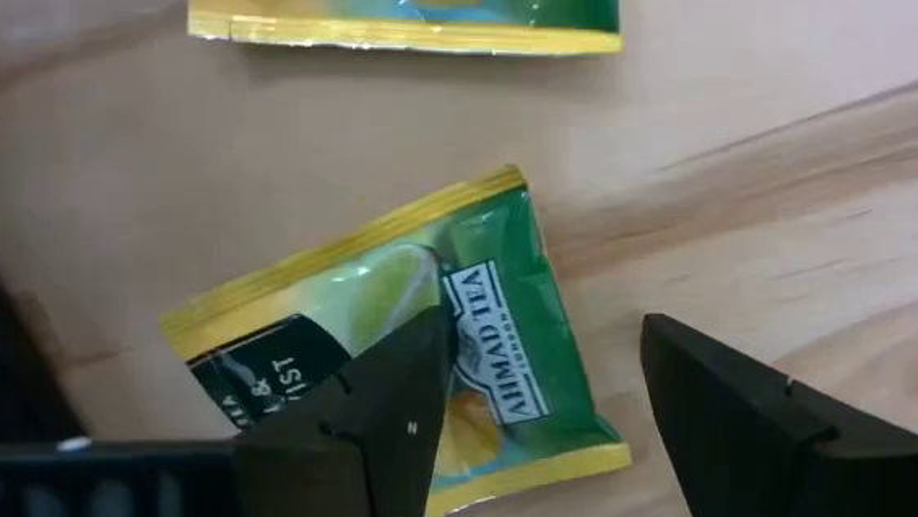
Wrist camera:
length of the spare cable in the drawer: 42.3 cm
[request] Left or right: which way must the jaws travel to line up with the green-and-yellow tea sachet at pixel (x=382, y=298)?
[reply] Left.
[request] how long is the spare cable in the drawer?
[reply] 42.3 cm
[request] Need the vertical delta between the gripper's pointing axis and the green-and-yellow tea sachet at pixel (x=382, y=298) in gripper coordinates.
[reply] Up: 1.5 cm.
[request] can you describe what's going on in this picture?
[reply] a black gripper is reaching over a light wooden surface with a shiny packet by its fingers. the packet is green and yellow with fruit pictures and the ahmad tea label on it. the edge of another packet in similar colours shows at the top of the view.
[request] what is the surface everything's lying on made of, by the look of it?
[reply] it looks like light wood, with visible grain.
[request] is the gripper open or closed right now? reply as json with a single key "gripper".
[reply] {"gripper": "open"}
